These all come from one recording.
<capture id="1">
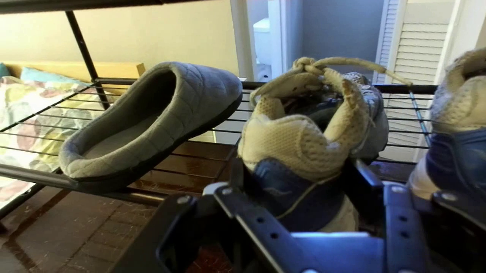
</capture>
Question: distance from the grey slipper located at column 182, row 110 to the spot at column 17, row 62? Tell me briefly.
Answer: That's roughly 170.5 cm.

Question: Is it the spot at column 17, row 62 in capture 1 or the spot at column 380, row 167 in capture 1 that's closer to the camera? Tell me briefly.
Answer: The spot at column 380, row 167 in capture 1, it seems.

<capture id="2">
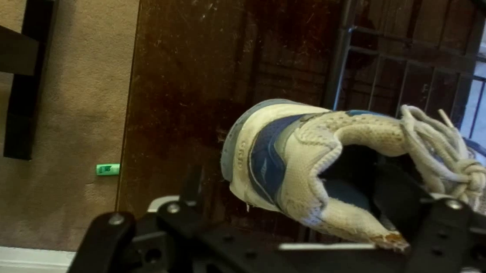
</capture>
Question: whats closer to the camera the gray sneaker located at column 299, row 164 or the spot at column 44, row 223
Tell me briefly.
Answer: Should be the gray sneaker located at column 299, row 164.

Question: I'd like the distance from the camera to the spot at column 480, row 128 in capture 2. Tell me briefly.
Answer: Maybe 51.2 cm.

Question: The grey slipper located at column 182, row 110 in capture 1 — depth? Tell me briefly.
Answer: About 29.0 cm.

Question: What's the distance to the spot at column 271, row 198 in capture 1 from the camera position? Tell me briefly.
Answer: About 14.2 cm.

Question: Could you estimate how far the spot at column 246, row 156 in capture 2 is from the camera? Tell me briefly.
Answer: Estimated at 22.6 cm.

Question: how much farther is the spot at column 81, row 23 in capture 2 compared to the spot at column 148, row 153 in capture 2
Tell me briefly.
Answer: The spot at column 81, row 23 in capture 2 is 67.8 cm farther back.

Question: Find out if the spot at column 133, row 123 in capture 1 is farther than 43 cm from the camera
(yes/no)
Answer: No

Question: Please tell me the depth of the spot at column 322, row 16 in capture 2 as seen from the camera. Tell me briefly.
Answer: Depth: 42.6 cm.

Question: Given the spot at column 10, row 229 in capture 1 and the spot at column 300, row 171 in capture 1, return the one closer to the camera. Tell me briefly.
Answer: That's the spot at column 300, row 171 in capture 1.

